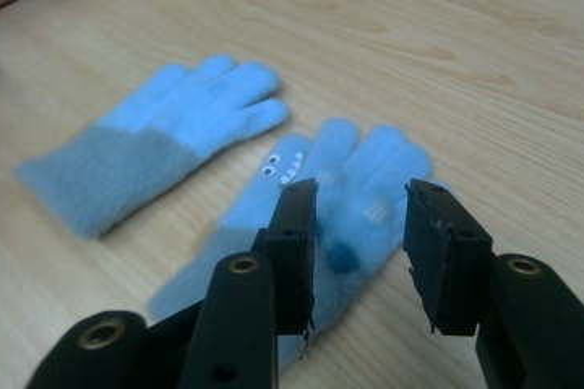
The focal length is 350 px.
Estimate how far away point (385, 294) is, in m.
0.145
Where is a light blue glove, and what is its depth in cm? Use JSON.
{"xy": [197, 109], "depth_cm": 18.7}
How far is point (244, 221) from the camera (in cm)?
15.8
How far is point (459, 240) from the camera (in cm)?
6.8
